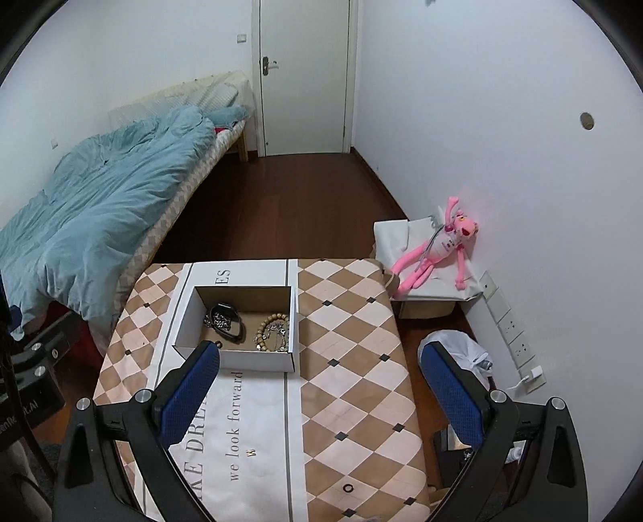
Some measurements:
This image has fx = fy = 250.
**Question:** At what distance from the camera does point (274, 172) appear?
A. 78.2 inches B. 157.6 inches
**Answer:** A.

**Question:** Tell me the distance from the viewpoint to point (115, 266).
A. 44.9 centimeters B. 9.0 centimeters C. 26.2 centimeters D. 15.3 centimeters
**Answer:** A.

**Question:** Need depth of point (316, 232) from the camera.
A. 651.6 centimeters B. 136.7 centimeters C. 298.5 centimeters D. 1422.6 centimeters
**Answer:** B.

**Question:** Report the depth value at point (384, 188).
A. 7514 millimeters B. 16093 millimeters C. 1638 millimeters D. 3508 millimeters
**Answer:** C.

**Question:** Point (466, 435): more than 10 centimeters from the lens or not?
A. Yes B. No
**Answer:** B.

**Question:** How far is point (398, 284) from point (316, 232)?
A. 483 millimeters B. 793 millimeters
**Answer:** B.

